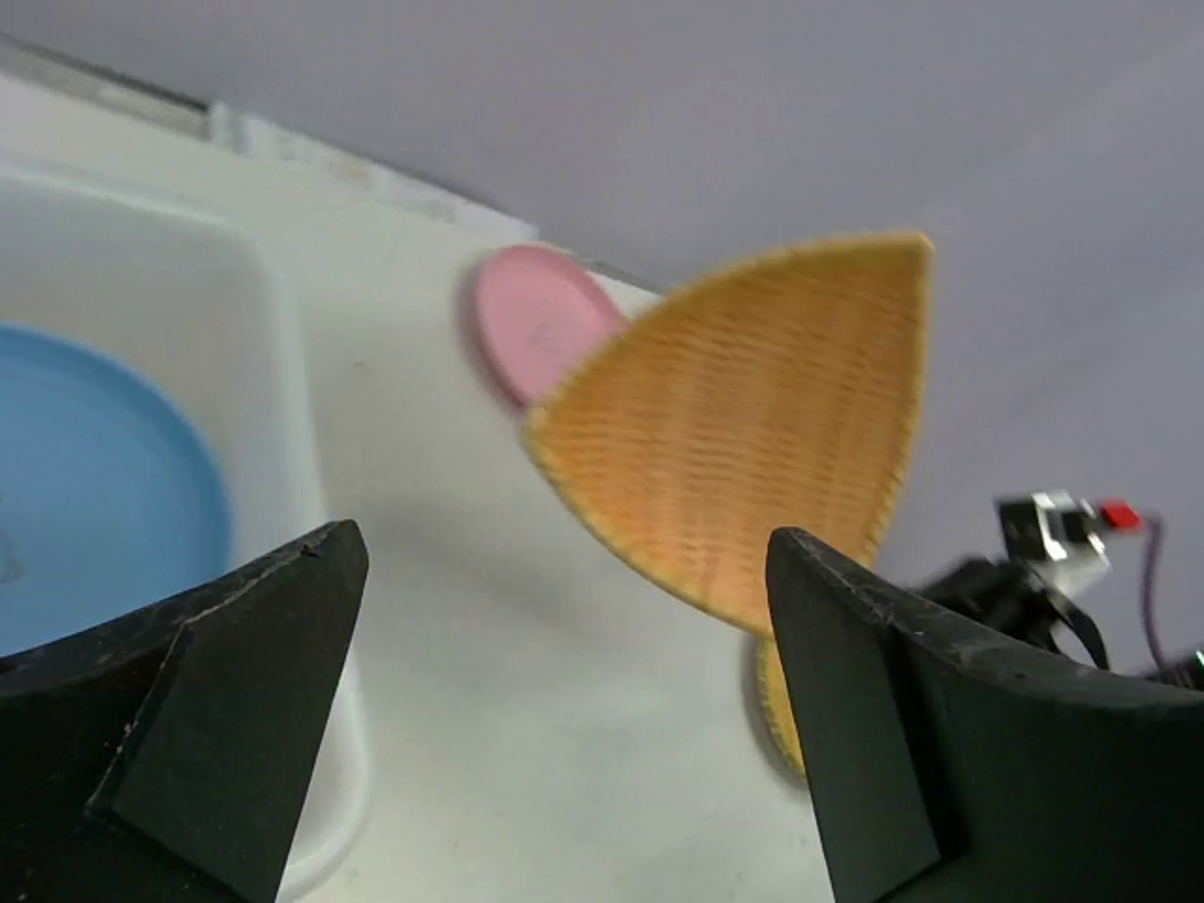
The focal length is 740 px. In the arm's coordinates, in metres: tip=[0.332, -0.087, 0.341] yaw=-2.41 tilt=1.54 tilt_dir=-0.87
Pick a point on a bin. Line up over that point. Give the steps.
Bin: at (264, 377)
Where the gripper would land: (125, 800)
Error right in the image ≈ -0.027 m, ignoring height (the point only appears right of the landing spot because of the viewpoint)
Error up in the image ≈ 0.171 m
Image right, in the arm's axes = (cos(yaw), sin(yaw)) = (cos(-2.41), sin(-2.41)) = (-0.744, -0.668)
Image up, in the arm's axes = (-sin(yaw), cos(yaw)) = (0.668, -0.744)
Move = error right × image right + error up × image up = -0.027 × (-0.744, -0.668) + 0.171 × (0.668, -0.744) = (0.134, -0.109) m
Target = tip + move = (0.332, -0.087) + (0.134, -0.109) = (0.466, -0.196) m
Length of the move = √(0.134² + (-0.109)²) = 0.173 m
Lined up to begin with (within 0.02 m)? 0.173 ≥ 0.02, so no
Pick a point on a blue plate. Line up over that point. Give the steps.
Blue plate: at (95, 490)
Where the gripper would land: (125, 800)
Error right in the image ≈ -0.069 m
Error up in the image ≈ 0.120 m
Image right, in the arm's axes = (cos(yaw), sin(yaw)) = (cos(-2.41), sin(-2.41)) = (-0.744, -0.668)
Image up, in the arm's axes = (-sin(yaw), cos(yaw)) = (0.668, -0.744)
Move = error right × image right + error up × image up = -0.069 × (-0.744, -0.668) + 0.120 × (0.668, -0.744) = (0.131, -0.043) m
Target = tip + move = (0.332, -0.087) + (0.131, -0.043) = (0.463, -0.130) m
Length of the move = √(0.131² + (-0.043)²) = 0.138 m
Lined up to begin with (within 0.02 m)? 0.138 ≥ 0.02, so no
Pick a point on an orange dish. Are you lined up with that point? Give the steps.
Orange dish: at (753, 433)
Where the gripper would land: (125, 800)
Error right in the image ≈ 0.171 m
Error up in the image ≈ 0.157 m
Image right, in the arm's axes = (cos(yaw), sin(yaw)) = (cos(-2.41), sin(-2.41)) = (-0.744, -0.668)
Image up, in the arm's axes = (-sin(yaw), cos(yaw)) = (0.668, -0.744)
Move = error right × image right + error up × image up = 0.171 × (-0.744, -0.668) + 0.157 × (0.668, -0.744) = (-0.022, -0.231) m
Target = tip + move = (0.332, -0.087) + (-0.022, -0.231) = (0.310, -0.318) m
Length of the move = √((-0.022)² + (-0.231)²) = 0.232 m
Lined up (within 0.02 m)? 0.232 ≥ 0.02, so no
